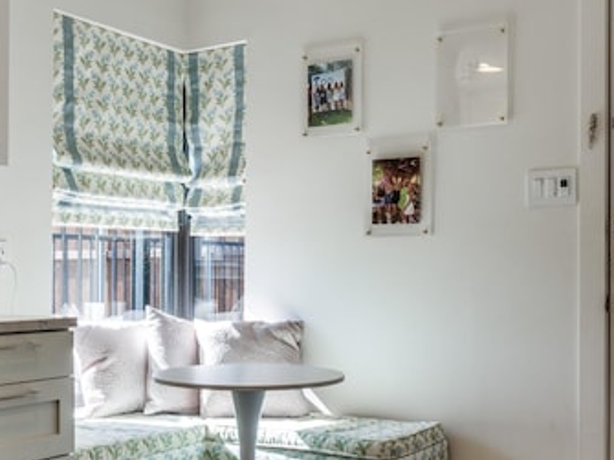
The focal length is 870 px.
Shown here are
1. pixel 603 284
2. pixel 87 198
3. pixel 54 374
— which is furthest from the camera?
pixel 87 198

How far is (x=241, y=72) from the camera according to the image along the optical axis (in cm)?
374

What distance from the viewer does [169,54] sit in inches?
150

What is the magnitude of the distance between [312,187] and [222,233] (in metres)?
0.51

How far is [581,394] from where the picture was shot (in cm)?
287

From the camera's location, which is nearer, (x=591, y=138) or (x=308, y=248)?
(x=591, y=138)

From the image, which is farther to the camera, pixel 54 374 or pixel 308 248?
pixel 308 248

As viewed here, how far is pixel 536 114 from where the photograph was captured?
3.03 m

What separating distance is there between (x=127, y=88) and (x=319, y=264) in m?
1.06

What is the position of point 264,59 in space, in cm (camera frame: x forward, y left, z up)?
(364, 18, 70)

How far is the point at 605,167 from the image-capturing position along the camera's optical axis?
2878 mm

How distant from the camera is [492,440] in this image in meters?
3.05

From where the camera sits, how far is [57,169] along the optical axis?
127 inches

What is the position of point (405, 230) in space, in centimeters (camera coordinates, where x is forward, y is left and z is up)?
(326, -37, 0)

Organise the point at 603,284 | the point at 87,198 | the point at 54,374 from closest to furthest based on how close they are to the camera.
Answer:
the point at 54,374
the point at 603,284
the point at 87,198

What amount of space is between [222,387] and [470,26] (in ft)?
5.39

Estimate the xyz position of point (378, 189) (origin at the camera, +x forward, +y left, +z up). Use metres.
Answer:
(3.33, -0.27, 0.15)

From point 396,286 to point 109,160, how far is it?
48.7 inches

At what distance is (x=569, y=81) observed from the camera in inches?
117

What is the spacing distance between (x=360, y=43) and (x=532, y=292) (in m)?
1.16

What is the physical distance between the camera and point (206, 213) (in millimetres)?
3795

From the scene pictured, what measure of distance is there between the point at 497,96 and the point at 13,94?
1.69 m
